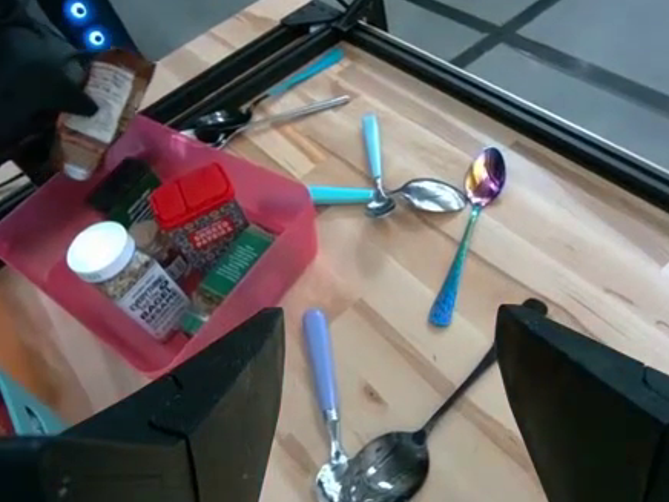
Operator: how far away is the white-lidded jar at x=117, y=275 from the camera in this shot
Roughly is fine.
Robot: about 35 centimetres
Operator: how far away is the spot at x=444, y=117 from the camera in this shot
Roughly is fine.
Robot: about 51 centimetres
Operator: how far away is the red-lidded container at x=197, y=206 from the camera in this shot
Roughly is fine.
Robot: about 39 centimetres
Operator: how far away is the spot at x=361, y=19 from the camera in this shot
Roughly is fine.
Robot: about 62 centimetres
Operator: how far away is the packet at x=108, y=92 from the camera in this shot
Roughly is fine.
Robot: about 39 centimetres
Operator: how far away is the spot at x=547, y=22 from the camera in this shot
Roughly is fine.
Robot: about 195 centimetres
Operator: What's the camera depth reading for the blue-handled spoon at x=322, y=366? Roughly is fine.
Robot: about 38 centimetres
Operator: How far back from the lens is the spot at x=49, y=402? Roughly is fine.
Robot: about 42 centimetres
